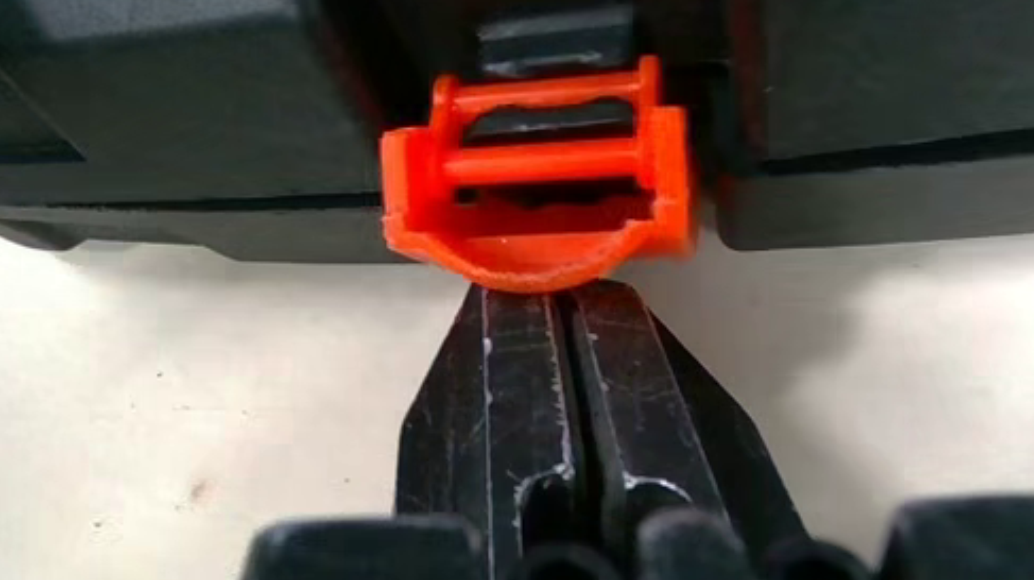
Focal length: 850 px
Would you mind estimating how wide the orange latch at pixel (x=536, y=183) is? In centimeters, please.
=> Just about 2 centimeters.
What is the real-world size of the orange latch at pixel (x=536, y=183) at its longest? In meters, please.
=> My estimate is 0.03 meters.
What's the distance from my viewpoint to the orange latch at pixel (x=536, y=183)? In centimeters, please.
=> Maybe 8 centimeters.
